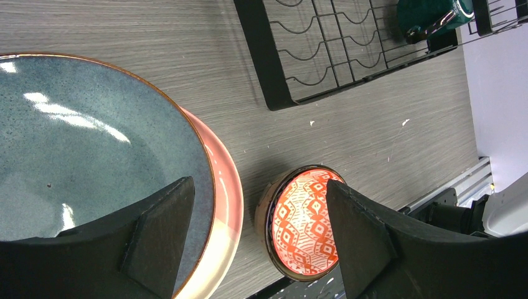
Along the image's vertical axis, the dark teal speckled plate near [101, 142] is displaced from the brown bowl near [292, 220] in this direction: up.
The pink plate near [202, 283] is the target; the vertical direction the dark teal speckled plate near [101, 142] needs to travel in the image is down.
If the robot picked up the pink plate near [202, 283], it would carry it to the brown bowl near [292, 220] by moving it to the right in the frame.
